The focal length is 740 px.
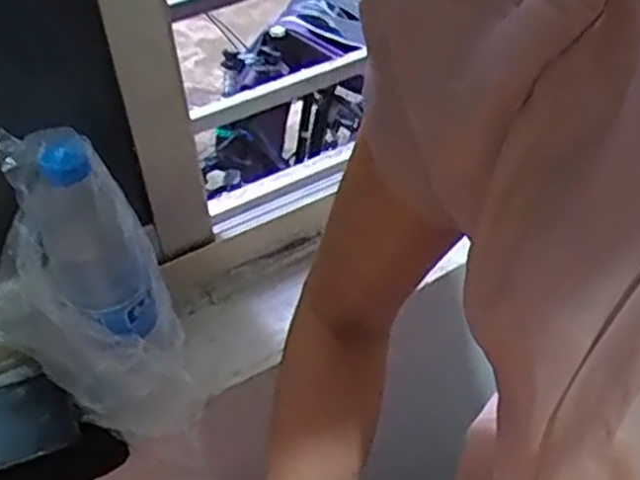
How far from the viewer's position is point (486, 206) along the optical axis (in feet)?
0.890

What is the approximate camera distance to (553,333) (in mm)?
241

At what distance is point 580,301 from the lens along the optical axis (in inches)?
9.15

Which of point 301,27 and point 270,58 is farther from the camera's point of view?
point 301,27

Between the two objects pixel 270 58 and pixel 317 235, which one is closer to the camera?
pixel 317 235

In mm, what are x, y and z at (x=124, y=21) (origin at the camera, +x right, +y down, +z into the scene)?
(-135, -151, 509)

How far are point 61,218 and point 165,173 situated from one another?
0.116 m

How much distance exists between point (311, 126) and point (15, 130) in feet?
5.341

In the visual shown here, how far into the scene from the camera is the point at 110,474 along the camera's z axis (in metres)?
0.549

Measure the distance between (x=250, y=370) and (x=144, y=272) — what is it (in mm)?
132

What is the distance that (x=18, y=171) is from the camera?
0.480 m

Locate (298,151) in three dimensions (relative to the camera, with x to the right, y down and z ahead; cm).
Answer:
(-6.0, -24.7, 206.9)

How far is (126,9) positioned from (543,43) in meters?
0.353

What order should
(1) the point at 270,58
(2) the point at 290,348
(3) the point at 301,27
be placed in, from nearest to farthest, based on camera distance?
1. (2) the point at 290,348
2. (1) the point at 270,58
3. (3) the point at 301,27

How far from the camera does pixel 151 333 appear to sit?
22.18 inches

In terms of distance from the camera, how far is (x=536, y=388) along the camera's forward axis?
247mm

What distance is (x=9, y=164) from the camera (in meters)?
0.474

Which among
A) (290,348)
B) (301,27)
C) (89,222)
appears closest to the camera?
(290,348)

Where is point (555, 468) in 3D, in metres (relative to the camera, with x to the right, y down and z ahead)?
(0.075, 0.073, 0.239)

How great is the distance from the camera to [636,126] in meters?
0.218

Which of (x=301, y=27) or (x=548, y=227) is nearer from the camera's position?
(x=548, y=227)

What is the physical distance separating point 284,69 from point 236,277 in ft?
2.609

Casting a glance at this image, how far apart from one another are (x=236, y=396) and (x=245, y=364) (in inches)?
1.18
